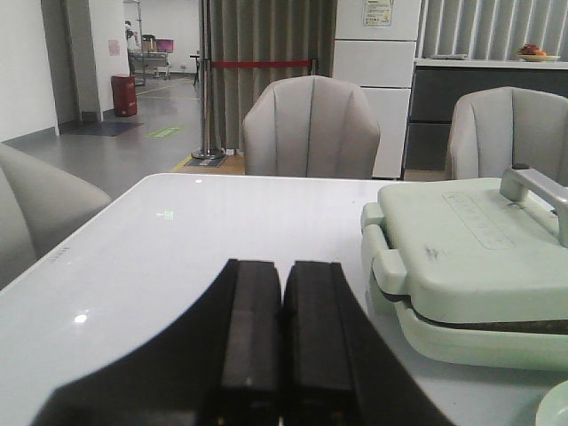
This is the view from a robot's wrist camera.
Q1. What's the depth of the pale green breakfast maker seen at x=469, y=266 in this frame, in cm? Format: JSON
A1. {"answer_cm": 35.8}

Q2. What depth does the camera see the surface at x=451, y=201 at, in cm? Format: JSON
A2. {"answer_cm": 48.5}

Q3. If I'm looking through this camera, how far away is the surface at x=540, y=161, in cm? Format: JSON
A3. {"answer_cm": 133.8}

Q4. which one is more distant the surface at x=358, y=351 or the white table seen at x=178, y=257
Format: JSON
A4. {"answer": "white table seen at x=178, y=257"}

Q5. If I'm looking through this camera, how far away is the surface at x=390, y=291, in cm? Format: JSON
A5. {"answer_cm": 37.8}

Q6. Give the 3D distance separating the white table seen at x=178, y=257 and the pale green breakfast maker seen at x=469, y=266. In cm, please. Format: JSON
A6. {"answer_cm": 36.8}

